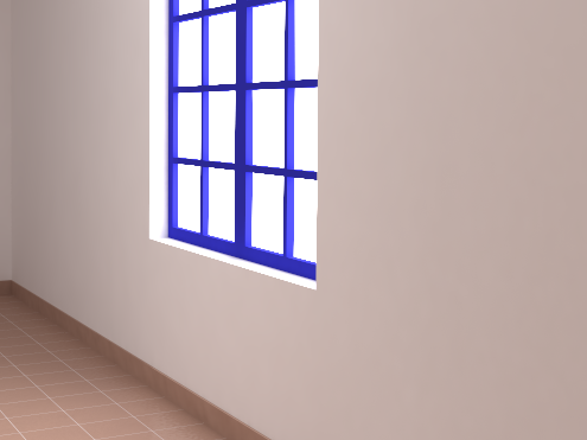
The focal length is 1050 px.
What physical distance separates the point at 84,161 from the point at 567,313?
410 centimetres

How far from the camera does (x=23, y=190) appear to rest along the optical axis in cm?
749

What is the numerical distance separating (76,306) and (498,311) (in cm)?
405

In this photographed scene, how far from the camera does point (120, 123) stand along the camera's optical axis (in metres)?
5.50

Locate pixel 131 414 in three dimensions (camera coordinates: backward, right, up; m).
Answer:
(-4.71, -0.70, -0.84)

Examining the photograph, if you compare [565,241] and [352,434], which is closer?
[565,241]

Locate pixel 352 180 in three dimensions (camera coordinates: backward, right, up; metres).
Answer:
(-3.38, 0.19, 0.13)

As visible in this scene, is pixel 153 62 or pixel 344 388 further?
pixel 153 62

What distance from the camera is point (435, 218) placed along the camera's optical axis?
2.96 meters

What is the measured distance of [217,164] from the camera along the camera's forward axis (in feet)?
15.2

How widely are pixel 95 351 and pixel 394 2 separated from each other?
3.45 meters

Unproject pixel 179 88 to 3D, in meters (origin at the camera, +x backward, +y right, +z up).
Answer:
(-5.00, -0.53, 0.62)

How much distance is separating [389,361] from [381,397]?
0.43ft

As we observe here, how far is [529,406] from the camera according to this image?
2.63 metres

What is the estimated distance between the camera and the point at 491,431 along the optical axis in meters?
2.77

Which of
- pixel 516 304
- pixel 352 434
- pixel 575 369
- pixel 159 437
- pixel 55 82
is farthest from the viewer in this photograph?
pixel 55 82

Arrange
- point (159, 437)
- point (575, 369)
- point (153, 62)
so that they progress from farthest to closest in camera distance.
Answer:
point (153, 62) → point (159, 437) → point (575, 369)

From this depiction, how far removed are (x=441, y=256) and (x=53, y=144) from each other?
426 centimetres

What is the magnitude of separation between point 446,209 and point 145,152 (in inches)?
100

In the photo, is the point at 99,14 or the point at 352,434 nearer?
the point at 352,434

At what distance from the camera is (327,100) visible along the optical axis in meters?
3.50

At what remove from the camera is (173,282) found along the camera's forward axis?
487 centimetres

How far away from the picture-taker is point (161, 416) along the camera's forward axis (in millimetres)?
4668
